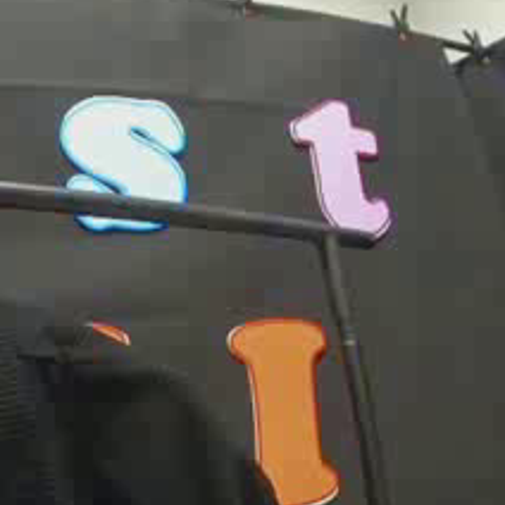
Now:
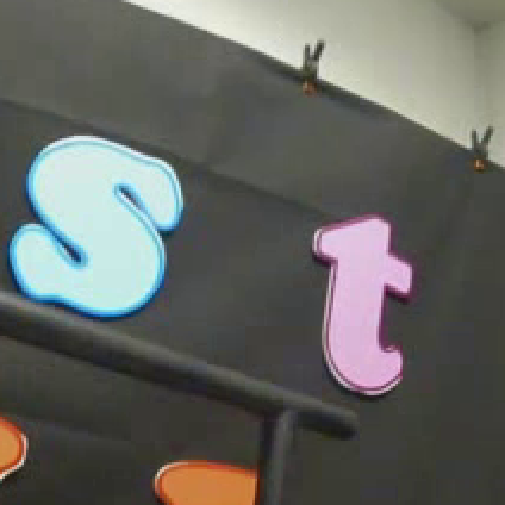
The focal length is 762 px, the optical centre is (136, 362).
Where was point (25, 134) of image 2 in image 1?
[46, 108]
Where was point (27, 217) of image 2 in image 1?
[71, 172]
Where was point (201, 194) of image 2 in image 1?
[194, 117]
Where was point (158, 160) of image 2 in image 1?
[153, 101]
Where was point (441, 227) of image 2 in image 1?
[387, 96]
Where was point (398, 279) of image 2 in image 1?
[366, 145]
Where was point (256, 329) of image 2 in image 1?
[270, 209]
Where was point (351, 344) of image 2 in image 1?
[344, 204]
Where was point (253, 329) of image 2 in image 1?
[268, 209]
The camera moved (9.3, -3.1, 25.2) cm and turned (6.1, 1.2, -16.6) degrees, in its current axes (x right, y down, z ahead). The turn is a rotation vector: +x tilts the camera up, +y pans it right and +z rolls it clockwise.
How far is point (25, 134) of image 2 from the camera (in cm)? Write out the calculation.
In image 1: (46, 108)
Lens distortion: too large to triangulate
Estimated depth: about 93.1 cm
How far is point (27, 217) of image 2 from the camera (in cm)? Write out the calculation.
In image 1: (71, 172)
Lens distortion: too large to triangulate
Estimated depth: about 91.0 cm
